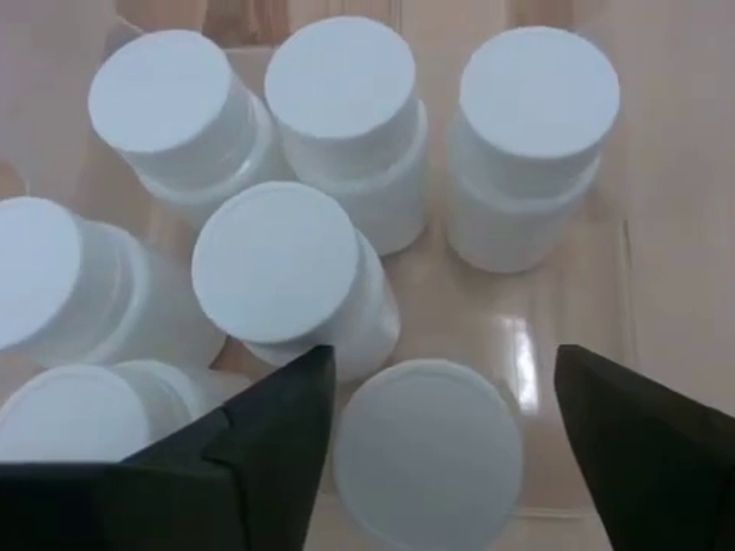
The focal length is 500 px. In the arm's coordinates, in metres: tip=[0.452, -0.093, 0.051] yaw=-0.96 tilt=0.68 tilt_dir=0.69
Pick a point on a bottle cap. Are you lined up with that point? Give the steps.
Bottle cap: at (426, 449)
Going straight down, the gripper lands at: (446, 363)
Error right in the picture ≈ -0.005 m
Error up in the picture ≈ -0.017 m
Picture right, in the arm's axes = (cos(yaw), sin(yaw)) = (cos(-0.96), sin(-0.96)) = (0.574, -0.819)
Picture up, in the arm's axes = (-sin(yaw), cos(yaw)) = (0.819, 0.574)
Move = error right · picture right + error up · picture up = -0.005 · (0.574, -0.819) + (-0.017) · (0.819, 0.574) = (-0.017, -0.006) m
Target = tip + move = (0.452, -0.093) + (-0.017, -0.006) = (0.435, -0.099) m
Distance to move = √((-0.017)² + (-0.006)²) = 0.018 m
Lined up (within 0.02 m)? 0.018 < 0.02, so yes
